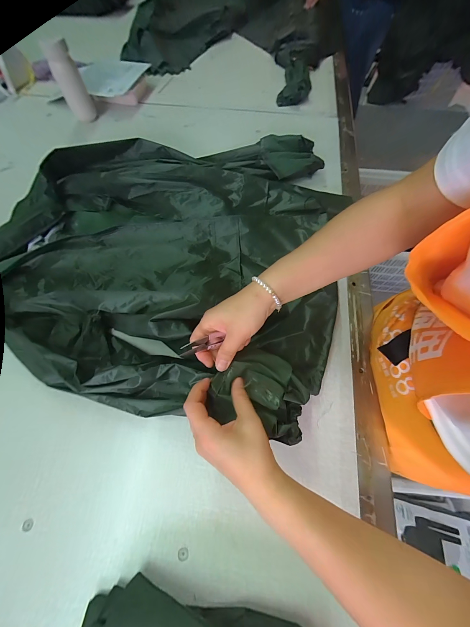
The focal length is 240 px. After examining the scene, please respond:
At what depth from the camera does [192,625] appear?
10.83 inches

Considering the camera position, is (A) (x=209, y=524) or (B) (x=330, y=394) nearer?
(A) (x=209, y=524)

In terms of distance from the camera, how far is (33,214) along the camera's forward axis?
20.06 inches

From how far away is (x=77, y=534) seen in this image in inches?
13.28

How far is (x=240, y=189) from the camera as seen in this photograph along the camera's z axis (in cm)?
58.0

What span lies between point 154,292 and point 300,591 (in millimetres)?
455

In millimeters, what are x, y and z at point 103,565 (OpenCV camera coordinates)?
(-173, 331, 322)

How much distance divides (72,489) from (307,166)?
785 mm

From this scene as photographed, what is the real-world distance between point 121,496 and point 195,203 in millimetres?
554

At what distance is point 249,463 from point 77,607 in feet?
1.015

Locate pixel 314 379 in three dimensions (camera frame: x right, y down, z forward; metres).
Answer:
(0.126, 0.104, 0.388)

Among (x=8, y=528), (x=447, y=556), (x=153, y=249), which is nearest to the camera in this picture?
(x=8, y=528)

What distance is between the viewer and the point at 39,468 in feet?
1.206

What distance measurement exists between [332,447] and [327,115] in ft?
3.079

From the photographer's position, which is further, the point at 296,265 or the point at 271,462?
the point at 296,265

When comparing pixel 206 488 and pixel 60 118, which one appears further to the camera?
pixel 60 118

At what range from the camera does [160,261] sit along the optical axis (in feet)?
1.673

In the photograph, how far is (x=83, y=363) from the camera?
16.46 inches

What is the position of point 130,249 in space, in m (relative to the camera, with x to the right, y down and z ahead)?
(-0.216, -0.133, 0.507)

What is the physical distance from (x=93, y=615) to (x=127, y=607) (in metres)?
0.050

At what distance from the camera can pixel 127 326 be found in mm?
408

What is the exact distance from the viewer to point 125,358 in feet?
1.453

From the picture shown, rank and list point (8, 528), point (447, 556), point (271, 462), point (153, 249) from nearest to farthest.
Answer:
1. point (271, 462)
2. point (8, 528)
3. point (153, 249)
4. point (447, 556)
